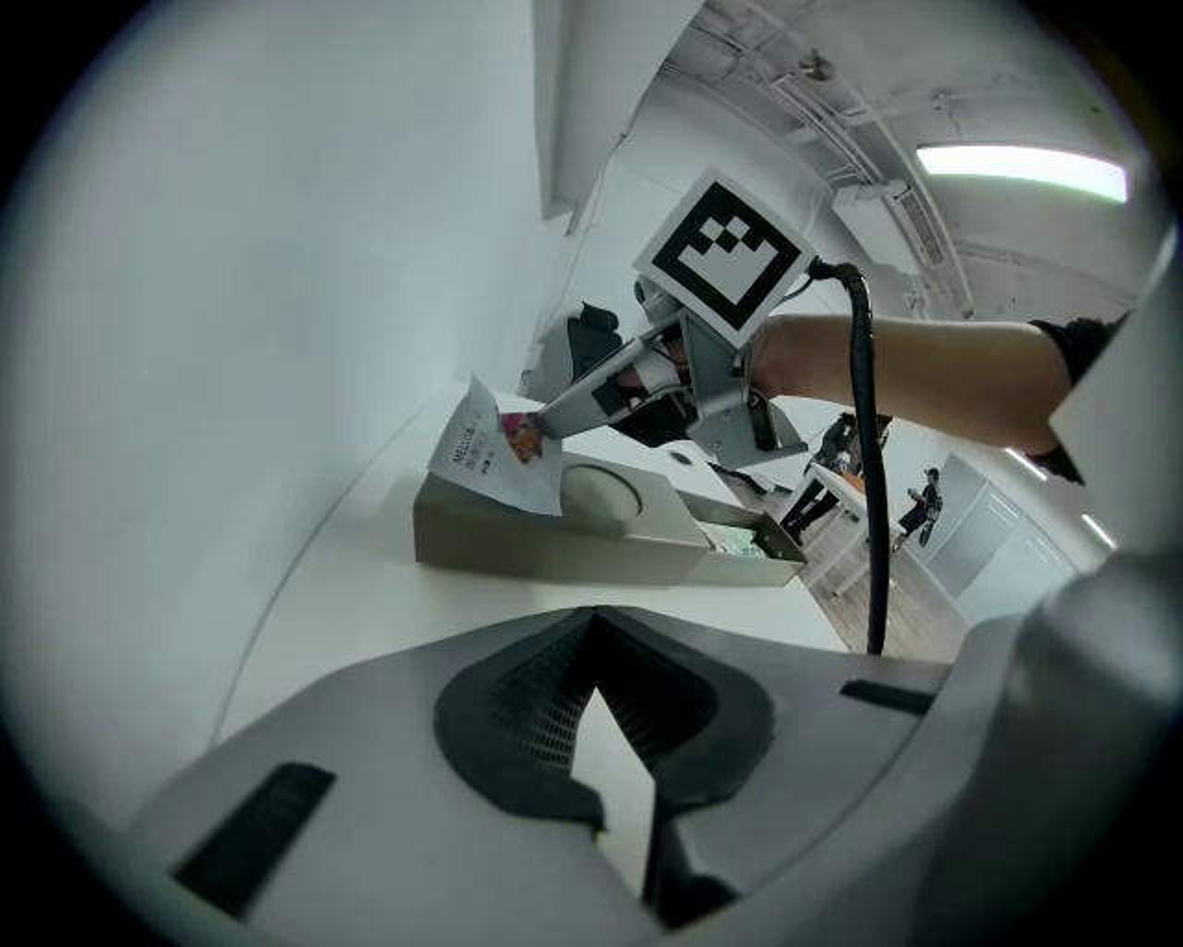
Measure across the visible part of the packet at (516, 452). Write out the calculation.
Physical size ≈ 8.4 cm
Edge pixels: (447, 423), (561, 471)
Apparent size = sqrt((561 - 447)^2 + (471 - 423)^2) = 124 px
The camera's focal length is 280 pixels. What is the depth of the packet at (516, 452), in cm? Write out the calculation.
Distance from the camera = focal length * physical size / apparent size = 280 * 8.4 / 124 = 19.0 cm
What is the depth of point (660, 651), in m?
0.072
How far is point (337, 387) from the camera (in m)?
0.172
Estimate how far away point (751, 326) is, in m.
0.109
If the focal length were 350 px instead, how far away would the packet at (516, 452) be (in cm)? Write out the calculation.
Distance from the camera = focal length * physical size / apparent size = 350 * 8.4 / 124 = 23.7 cm
